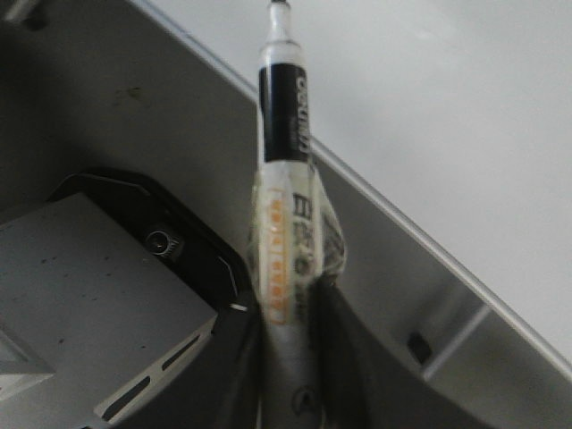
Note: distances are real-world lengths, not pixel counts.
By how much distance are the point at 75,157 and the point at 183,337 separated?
589 mm

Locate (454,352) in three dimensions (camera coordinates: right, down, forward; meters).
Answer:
(0.384, 0.332, 0.994)

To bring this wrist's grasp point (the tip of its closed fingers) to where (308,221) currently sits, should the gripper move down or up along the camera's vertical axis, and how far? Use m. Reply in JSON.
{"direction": "up", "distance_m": 0.027}

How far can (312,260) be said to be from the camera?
0.114m

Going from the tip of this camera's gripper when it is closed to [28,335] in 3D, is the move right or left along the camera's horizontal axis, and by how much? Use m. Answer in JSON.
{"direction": "left", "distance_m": 0.327}

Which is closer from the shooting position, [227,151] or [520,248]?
[520,248]

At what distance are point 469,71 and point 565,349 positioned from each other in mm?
275

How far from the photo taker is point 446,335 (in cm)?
104.6

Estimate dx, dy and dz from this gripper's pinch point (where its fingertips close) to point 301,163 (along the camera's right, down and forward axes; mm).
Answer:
(2, -43, 3)

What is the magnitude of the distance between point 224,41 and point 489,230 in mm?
278

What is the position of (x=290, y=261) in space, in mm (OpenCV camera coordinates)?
(2, 14, 111)

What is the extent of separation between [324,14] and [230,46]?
0.378ft

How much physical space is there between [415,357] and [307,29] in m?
0.917

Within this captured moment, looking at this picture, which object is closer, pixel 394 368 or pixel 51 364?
pixel 394 368

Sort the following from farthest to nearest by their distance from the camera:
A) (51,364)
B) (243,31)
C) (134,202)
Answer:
(134,202) > (51,364) > (243,31)

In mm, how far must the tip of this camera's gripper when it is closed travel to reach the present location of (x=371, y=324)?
1017

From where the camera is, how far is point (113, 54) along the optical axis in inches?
42.98

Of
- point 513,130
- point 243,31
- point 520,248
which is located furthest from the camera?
point 243,31

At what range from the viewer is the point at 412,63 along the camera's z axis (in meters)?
0.298

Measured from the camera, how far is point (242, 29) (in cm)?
37.5

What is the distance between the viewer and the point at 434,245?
1.343ft

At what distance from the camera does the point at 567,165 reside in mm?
280

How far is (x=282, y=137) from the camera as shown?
0.391ft

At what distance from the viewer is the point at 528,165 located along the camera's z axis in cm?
29.7

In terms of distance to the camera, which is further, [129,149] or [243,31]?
[129,149]

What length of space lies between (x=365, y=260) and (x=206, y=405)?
1034mm

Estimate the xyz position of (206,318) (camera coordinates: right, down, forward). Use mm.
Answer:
(-149, 223, 860)
